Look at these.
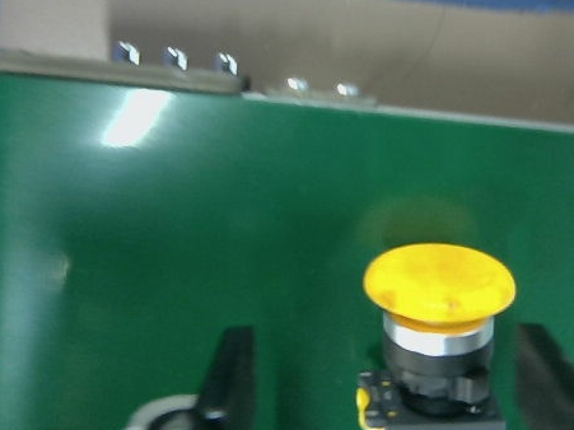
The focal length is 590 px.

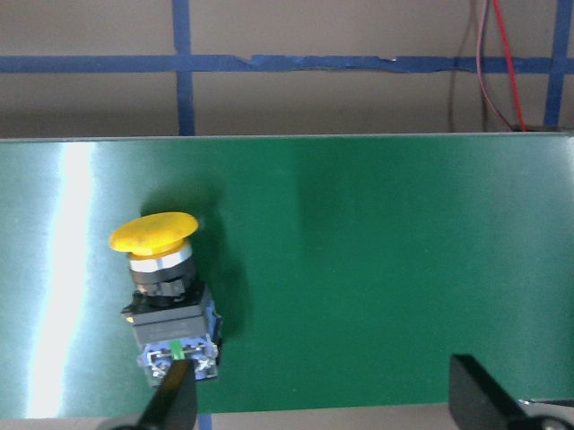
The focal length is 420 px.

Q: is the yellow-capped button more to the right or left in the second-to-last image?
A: Right
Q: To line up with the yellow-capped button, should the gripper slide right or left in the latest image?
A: Left
